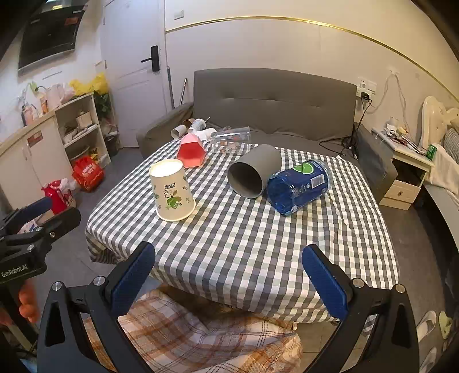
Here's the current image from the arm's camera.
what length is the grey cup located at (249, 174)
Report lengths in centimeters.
11.2

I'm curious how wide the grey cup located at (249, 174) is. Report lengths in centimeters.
5.8

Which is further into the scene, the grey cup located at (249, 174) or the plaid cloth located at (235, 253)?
grey cup

